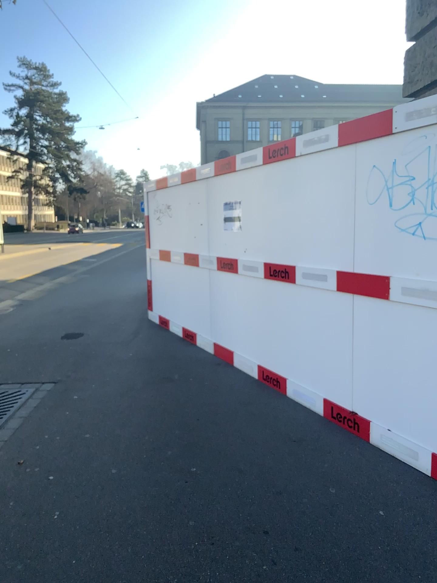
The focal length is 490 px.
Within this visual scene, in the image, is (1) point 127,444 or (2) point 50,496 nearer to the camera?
(2) point 50,496

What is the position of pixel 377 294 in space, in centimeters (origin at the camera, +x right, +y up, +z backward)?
(102, -6, -311)

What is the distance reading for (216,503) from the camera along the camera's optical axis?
8.51ft

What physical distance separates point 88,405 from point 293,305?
1.89 m

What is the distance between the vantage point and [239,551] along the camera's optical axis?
7.28 ft

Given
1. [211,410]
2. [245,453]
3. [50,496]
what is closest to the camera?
[50,496]

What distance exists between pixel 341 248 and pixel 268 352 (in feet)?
4.59

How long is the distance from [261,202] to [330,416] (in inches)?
75.9

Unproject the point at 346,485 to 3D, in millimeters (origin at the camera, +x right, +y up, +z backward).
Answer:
(721, -1122, -2732)

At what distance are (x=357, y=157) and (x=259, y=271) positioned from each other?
1577 mm

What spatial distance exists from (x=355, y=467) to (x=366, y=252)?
1.34 meters

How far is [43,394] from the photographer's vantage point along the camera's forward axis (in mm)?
4348

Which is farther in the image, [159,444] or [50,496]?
[159,444]

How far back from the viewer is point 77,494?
8.95 feet

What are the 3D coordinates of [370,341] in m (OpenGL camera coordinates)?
(1.01, -0.37, -3.21)

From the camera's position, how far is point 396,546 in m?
2.22

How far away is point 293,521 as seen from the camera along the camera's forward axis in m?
2.42

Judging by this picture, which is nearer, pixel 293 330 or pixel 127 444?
pixel 127 444

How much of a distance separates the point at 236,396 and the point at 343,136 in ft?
7.41

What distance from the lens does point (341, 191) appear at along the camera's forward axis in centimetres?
338

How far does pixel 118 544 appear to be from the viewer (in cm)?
230

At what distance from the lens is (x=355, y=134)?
124 inches

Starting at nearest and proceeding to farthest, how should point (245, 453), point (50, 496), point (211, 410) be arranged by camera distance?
point (50, 496), point (245, 453), point (211, 410)
